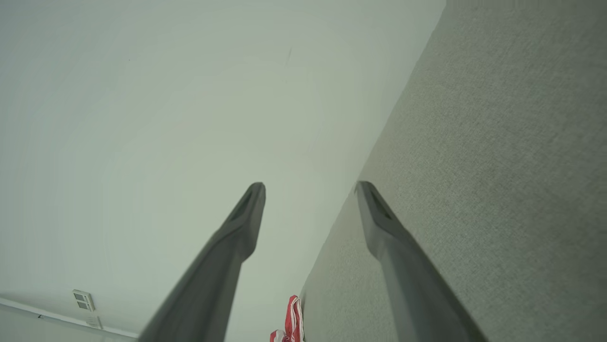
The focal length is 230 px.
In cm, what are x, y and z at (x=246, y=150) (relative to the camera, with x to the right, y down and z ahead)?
(-15.2, -5.1, 62.2)

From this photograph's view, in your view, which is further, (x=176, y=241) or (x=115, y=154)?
(x=176, y=241)

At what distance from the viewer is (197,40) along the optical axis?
0.49 metres

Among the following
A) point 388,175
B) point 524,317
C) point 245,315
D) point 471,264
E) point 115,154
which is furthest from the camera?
point 245,315

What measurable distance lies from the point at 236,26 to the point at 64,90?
45.9 cm

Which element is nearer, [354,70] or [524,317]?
[524,317]

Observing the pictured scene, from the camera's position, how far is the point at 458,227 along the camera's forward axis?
195 millimetres

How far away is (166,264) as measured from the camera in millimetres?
792

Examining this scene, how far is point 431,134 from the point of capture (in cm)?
26.7

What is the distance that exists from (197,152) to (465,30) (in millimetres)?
599

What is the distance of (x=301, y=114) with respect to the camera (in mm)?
576

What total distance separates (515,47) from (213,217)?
73.4 cm

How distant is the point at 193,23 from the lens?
1.570 feet

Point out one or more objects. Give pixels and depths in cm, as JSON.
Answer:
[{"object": "garment", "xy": [291, 323], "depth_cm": 54.1}]

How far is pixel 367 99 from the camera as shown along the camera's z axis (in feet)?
1.80

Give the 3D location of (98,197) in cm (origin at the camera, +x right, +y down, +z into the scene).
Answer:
(-62.1, 8.2, 68.7)

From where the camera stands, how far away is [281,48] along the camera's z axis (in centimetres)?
50.9

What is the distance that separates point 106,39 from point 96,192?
0.44 m
